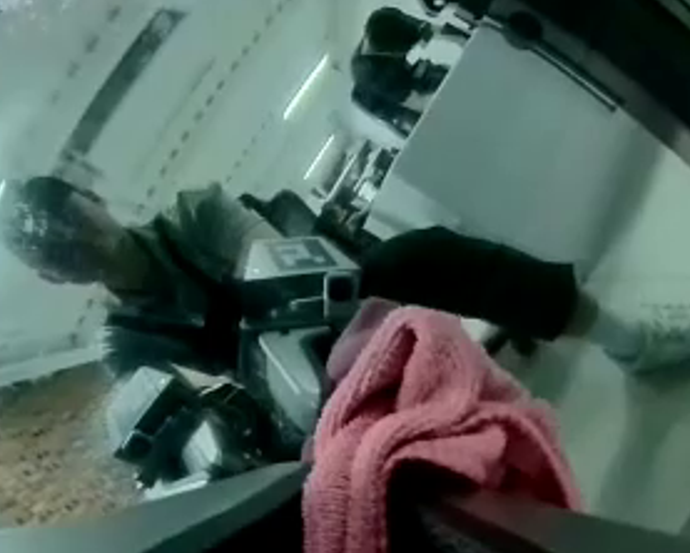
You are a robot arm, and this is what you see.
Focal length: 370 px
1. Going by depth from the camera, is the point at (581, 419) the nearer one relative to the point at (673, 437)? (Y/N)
N.
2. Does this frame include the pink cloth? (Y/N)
Y.
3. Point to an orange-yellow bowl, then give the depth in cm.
This image doesn't seem to have an orange-yellow bowl in it.
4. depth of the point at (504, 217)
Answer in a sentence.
Its depth is about 85.4cm.
